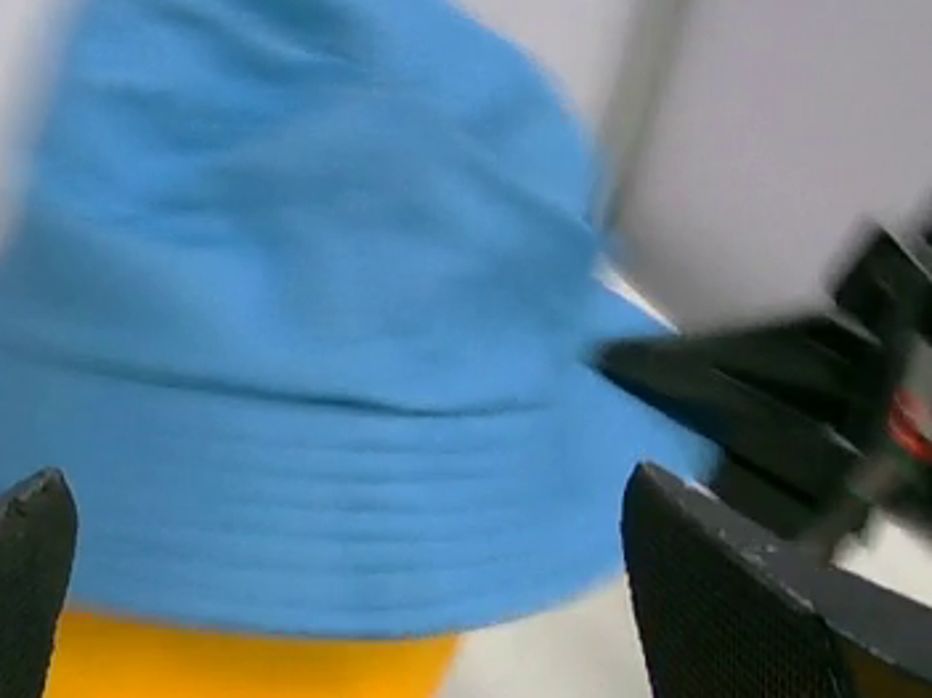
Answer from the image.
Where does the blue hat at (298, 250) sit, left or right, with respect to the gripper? Left.
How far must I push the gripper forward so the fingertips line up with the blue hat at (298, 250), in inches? 3.9 in.
